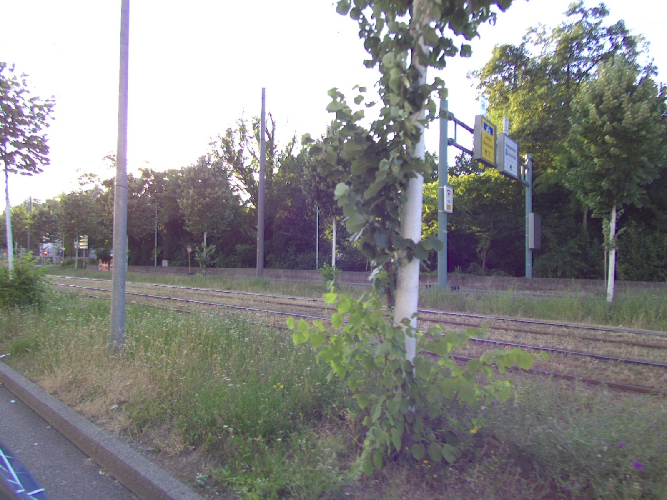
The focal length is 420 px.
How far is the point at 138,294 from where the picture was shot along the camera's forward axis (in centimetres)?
1551

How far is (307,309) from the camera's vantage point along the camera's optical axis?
449 inches

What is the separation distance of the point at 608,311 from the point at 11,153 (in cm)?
1407

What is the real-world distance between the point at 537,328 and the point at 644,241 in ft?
57.6

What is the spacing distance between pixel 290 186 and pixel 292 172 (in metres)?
1.18

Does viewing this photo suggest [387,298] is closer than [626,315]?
No

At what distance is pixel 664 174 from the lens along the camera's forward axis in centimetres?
1150

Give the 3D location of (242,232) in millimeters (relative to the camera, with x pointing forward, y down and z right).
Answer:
(40509, -1677, -8905)

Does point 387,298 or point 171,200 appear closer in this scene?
point 387,298

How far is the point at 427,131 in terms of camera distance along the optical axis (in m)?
2.61

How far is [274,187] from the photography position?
34.6 metres

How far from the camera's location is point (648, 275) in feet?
66.2

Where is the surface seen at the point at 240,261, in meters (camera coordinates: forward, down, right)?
(40.59, 1.06, -9.13)

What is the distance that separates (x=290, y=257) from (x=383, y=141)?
33.9 metres

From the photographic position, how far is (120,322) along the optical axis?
823 cm

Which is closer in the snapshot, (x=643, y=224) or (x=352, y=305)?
(x=352, y=305)

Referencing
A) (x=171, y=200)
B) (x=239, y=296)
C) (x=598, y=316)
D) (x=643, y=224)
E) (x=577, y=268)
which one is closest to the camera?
(x=598, y=316)

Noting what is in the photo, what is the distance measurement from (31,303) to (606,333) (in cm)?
1219

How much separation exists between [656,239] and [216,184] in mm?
23493

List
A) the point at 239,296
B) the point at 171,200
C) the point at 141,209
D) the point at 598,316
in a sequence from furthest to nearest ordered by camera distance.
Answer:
the point at 171,200
the point at 141,209
the point at 239,296
the point at 598,316

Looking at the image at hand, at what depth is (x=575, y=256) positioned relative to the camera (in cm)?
2423

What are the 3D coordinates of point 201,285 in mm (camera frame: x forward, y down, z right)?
(20191, 1663, -6417)

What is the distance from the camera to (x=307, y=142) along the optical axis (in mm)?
3003
